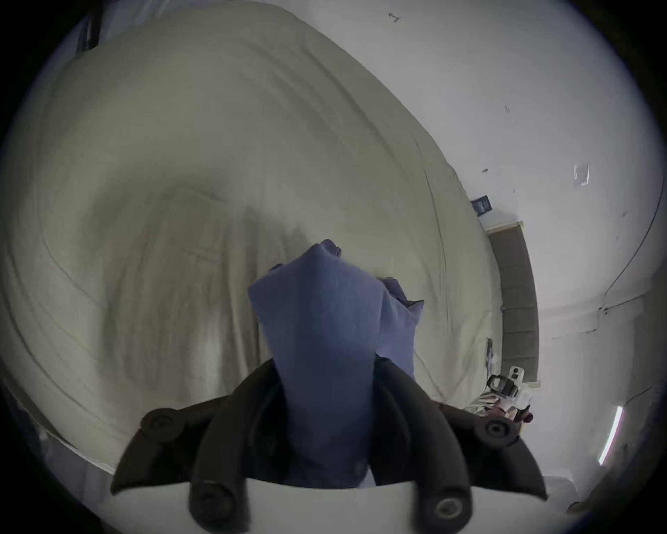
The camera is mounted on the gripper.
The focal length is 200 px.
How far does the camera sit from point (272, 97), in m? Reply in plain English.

0.180 metres.

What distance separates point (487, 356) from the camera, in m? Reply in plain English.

About 0.710 metres.

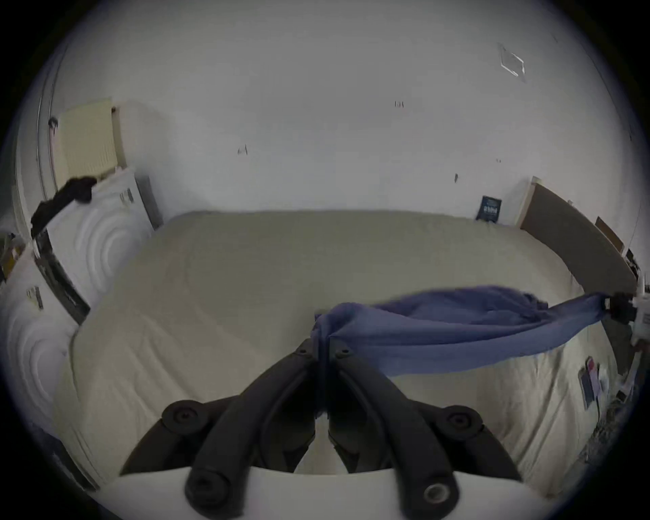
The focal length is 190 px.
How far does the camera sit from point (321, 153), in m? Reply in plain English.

0.701 metres.

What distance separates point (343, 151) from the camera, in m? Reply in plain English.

About 0.693 metres.

